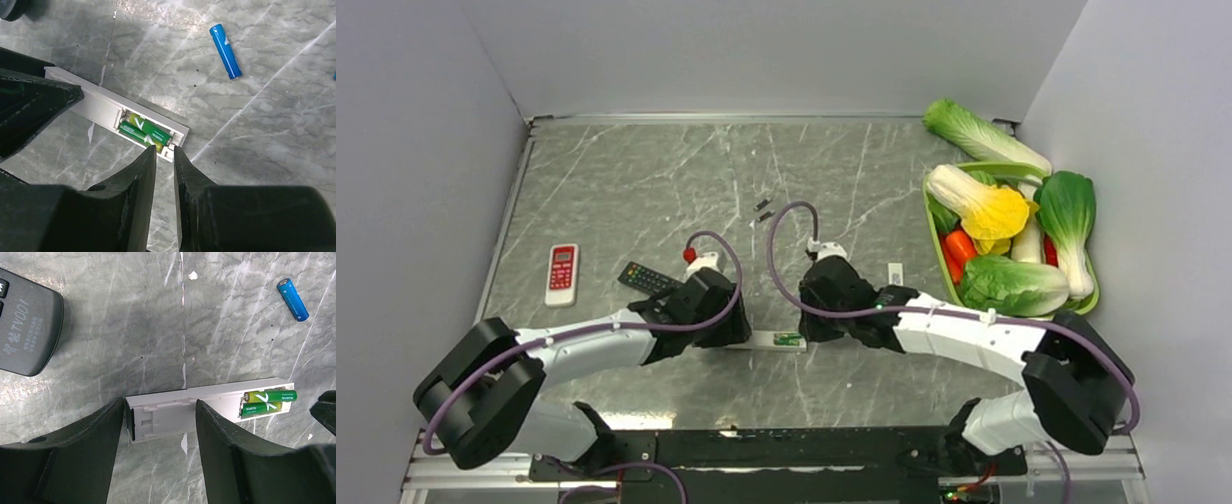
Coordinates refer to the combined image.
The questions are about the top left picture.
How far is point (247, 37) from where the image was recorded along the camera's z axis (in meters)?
0.160

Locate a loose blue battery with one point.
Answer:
[225, 43]

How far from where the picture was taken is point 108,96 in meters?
0.187

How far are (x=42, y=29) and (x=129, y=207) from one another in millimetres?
230

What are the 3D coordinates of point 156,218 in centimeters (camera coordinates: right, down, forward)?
(-1.7, 10.5, 23.1)

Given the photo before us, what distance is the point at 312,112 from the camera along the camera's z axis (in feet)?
0.523

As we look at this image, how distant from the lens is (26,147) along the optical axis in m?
0.264

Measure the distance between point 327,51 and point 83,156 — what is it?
250 millimetres

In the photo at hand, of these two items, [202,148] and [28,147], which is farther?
[28,147]

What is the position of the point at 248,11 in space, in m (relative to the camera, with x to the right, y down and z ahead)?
(0.058, -0.086, 0.155)

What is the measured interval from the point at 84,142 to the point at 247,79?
183 mm

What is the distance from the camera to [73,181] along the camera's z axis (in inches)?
10.04

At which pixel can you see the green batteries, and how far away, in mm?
[144, 131], 177 mm

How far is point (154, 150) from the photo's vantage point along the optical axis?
133mm

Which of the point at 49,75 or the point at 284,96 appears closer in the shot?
the point at 284,96

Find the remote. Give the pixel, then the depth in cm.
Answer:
(100, 100), 18.7 cm

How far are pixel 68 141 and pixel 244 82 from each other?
0.201 m

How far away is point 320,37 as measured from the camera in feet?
0.480

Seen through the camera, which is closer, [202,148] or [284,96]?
[284,96]

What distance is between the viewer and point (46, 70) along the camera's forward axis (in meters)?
0.200
